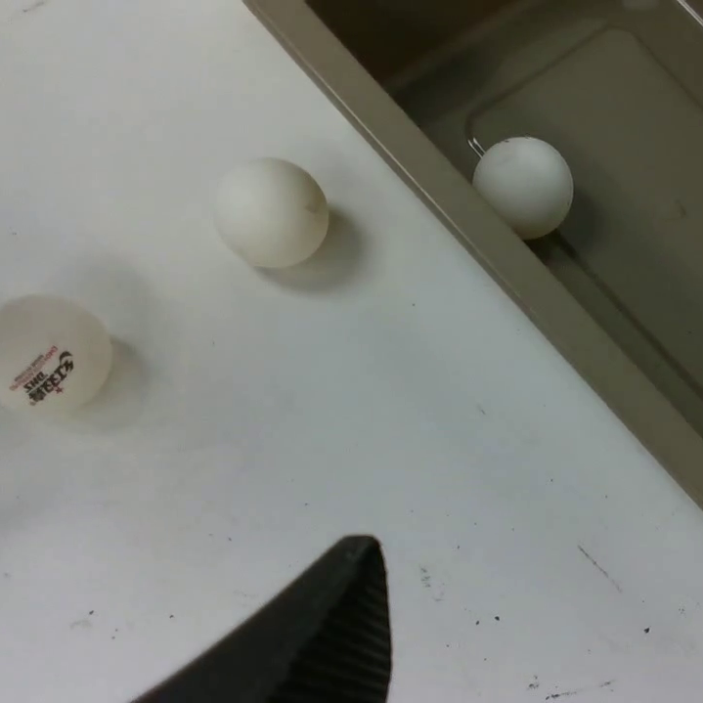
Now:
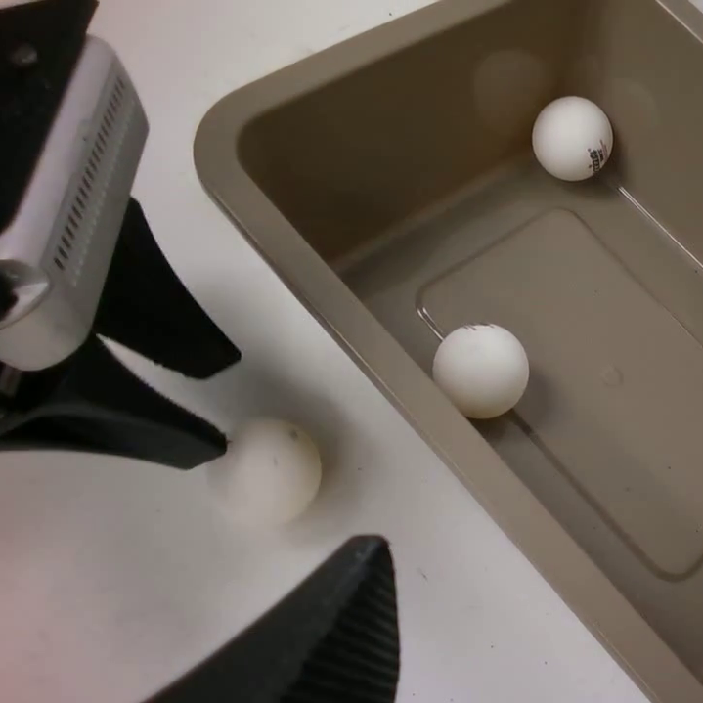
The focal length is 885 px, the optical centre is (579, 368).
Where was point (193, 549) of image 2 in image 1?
[253, 382]
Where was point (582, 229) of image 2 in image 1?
[642, 50]
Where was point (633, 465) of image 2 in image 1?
[695, 303]
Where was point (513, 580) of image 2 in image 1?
[573, 416]
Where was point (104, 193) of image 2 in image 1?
moved
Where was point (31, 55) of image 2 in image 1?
moved
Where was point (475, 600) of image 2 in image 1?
[535, 436]
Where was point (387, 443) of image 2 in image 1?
[442, 279]
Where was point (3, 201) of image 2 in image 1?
moved
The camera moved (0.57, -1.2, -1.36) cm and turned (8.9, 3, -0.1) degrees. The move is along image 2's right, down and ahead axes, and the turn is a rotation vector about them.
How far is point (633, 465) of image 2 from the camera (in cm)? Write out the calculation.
In image 1: (695, 303)
Lens distortion: small
With the camera's turn undone = (695, 303) rotated by (-8.9, -3, 0.1) degrees = (648, 441)
Shift in y = 441 - 465 = -24 px
Pixels from centre = 441 - 368 = 73 px
Depth = (focal length · move down - pixels from centre · move ahead) / shift = (885 · (-1.2) - 73 · (-1.36)) / (-24) = (-1062 - (-99.28)) / (-24) = -962.72 / (-24) = 40.1 cm
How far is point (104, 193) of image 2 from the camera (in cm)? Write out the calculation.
In image 1: it moved, so can't triangulate
Depth by eye ≈ 20.0 cm
